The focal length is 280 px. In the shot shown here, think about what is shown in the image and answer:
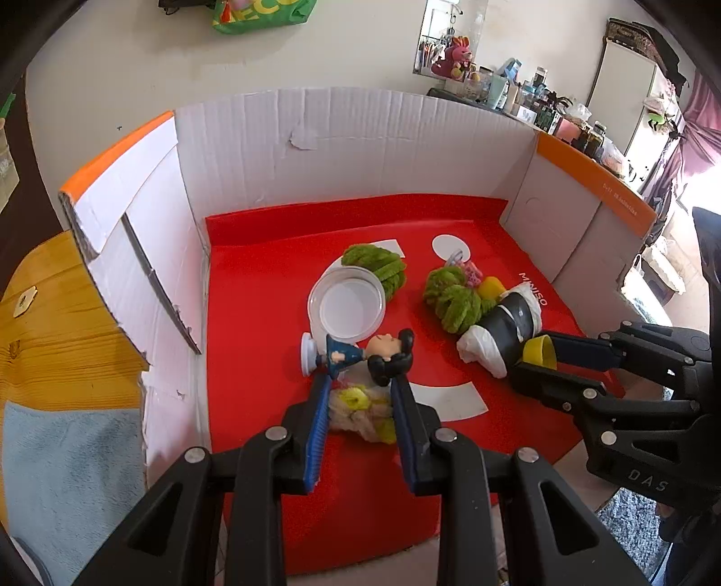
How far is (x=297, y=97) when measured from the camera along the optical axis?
0.122 meters

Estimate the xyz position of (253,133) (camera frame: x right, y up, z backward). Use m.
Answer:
(-0.064, 0.106, -0.130)

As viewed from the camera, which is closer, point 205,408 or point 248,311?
point 205,408

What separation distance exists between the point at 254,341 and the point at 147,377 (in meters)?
0.068

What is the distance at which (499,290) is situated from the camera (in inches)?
6.24

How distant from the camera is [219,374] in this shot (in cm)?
12.6

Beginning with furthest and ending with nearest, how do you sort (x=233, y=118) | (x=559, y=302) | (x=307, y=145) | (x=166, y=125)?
(x=559, y=302), (x=307, y=145), (x=233, y=118), (x=166, y=125)

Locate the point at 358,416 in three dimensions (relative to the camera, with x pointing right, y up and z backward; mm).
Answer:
(-1, -42, -107)

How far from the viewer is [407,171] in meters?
0.183

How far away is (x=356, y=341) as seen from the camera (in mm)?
139

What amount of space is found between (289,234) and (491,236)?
0.175m

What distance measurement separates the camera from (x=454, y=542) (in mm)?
41

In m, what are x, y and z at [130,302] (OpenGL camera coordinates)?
(-0.081, 0.004, -0.072)

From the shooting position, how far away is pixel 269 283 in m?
0.165

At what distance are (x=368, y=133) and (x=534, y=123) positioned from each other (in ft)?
4.201

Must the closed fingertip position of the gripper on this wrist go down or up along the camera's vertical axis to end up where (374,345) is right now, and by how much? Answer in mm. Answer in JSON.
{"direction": "up", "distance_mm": 20}

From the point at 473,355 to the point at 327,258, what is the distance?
0.367ft

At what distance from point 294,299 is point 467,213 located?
0.170 metres

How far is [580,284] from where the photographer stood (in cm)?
17.4

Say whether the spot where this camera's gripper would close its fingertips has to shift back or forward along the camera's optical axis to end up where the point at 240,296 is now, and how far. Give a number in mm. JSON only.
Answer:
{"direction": "forward", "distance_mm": 27}

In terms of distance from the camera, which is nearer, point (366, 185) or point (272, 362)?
point (272, 362)

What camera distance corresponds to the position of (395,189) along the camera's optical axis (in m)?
0.193

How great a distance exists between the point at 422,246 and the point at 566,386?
14.4cm

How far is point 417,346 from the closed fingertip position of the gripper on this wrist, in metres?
0.040

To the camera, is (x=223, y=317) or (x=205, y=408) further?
(x=223, y=317)

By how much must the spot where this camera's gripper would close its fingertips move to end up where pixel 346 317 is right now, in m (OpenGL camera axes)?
(-0.008, 0.033, -0.013)

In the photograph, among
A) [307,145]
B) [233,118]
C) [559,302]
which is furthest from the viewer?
[559,302]
